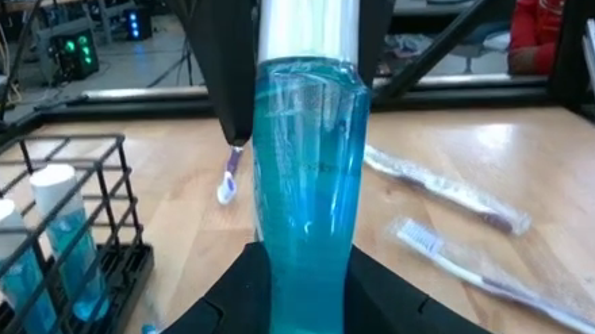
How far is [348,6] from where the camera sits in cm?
9.7

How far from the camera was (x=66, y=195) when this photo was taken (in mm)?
192

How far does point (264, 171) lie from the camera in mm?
96

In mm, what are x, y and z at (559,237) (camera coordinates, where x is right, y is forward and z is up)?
(190, 335, -52)

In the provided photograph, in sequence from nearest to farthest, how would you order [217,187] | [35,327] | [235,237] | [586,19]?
[35,327], [235,237], [217,187], [586,19]

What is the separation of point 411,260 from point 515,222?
9.7 centimetres

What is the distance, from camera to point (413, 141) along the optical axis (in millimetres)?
516

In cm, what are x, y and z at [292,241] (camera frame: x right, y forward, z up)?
(-0.1, 9.3, -1.6)

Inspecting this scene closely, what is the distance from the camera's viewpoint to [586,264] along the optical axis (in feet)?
1.01

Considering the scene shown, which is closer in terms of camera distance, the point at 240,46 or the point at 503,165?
the point at 240,46

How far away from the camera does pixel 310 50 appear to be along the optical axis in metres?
0.09

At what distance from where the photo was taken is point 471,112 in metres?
0.59

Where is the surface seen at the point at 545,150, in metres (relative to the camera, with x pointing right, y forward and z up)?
(0.256, 0.479, 0.016)

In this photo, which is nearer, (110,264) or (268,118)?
(268,118)

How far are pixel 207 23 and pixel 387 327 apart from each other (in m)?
0.08

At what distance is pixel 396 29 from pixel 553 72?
23.88 inches

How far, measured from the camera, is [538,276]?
0.971 feet

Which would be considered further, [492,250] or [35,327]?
[492,250]

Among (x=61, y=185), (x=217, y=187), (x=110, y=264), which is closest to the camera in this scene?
(x=61, y=185)

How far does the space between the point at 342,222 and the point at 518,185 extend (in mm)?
367

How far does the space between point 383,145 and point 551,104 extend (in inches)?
10.38

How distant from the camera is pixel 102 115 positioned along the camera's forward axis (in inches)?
24.53

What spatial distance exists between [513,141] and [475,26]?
16.2cm
